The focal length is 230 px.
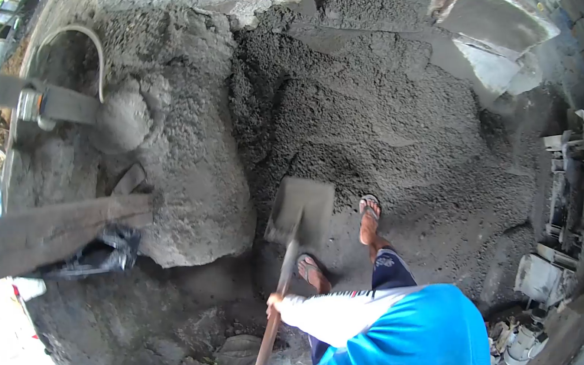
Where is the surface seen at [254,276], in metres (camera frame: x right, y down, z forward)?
(-0.219, 0.550, 1.250)

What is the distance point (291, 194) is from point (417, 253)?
0.84 m

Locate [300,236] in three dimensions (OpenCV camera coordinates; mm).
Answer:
(33, 205, 859)

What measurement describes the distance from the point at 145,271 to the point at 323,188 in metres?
0.93

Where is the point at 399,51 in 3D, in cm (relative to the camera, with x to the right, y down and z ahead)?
(39.0, -47.7, 66.5)

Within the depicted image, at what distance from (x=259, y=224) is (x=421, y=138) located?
932mm

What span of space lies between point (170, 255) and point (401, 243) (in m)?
1.16

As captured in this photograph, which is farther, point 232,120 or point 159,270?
point 159,270

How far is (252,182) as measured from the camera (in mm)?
1034

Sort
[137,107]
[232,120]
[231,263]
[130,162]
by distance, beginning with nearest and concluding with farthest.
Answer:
[137,107] → [130,162] → [232,120] → [231,263]

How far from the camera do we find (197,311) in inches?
41.12

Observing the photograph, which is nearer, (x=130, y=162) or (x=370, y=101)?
(x=130, y=162)

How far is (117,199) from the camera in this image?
506 mm

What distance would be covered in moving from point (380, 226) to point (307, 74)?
2.826ft

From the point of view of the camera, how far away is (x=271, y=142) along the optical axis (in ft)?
3.33

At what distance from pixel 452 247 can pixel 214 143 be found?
1.38 m

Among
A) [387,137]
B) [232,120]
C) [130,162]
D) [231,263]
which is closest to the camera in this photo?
[130,162]

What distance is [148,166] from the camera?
0.63m

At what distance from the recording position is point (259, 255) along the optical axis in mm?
1270

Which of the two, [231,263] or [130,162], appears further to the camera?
[231,263]

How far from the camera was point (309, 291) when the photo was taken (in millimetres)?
1160

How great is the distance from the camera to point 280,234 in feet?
2.79

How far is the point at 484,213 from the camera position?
101.8 centimetres
